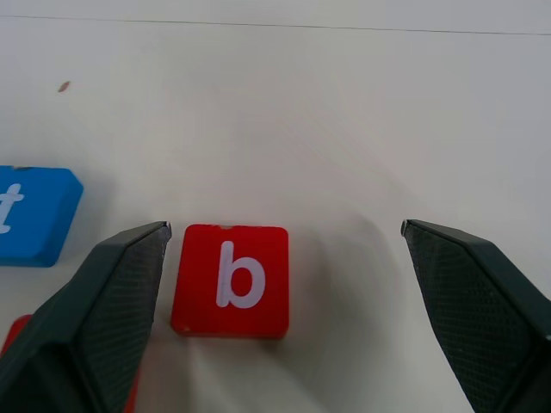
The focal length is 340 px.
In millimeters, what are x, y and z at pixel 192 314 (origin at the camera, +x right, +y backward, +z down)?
(-20, -89, 28)

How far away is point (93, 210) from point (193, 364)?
0.204 feet

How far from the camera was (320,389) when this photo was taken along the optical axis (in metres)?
0.091

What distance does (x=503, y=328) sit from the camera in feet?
0.199

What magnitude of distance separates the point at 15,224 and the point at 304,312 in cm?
8.9

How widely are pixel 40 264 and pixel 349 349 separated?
3.68 inches

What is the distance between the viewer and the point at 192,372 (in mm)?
92

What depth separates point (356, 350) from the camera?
96mm

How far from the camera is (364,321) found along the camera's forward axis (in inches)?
3.94

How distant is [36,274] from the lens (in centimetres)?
10.3

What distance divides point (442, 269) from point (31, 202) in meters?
0.117

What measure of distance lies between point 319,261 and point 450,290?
0.042 meters

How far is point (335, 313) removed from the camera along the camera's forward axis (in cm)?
10.1

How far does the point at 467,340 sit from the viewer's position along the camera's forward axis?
0.071 metres

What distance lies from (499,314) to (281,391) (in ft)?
0.187

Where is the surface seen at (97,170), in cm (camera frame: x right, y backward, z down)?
(-6.4, -12.5, -1.3)

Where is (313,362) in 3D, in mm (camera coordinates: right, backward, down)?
(12, -95, 44)

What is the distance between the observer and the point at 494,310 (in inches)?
2.47
